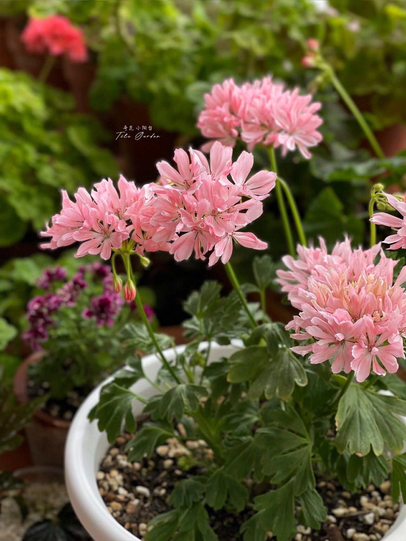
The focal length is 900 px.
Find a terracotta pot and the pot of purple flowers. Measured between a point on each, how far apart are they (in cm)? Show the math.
Terracotta pot: pixel (42, 424), depth: about 104.6 cm
Pot of purple flowers: pixel (71, 349), depth: about 108.1 cm
Difference across the image: about 8.9 cm
Depth difference = 108.1 - 104.6 = 3.5 cm
Total distance = sqrt(difference across the image^2 + depth difference^2) = sqrt(8.9^2 + 3.5^2) = 9.6 cm
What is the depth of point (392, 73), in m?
1.419
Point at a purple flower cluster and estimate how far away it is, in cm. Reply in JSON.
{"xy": [69, 299], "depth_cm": 106.2}
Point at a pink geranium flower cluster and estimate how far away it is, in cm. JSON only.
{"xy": [169, 209], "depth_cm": 67.1}
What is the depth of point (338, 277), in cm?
68.6
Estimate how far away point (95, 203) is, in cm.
70.3
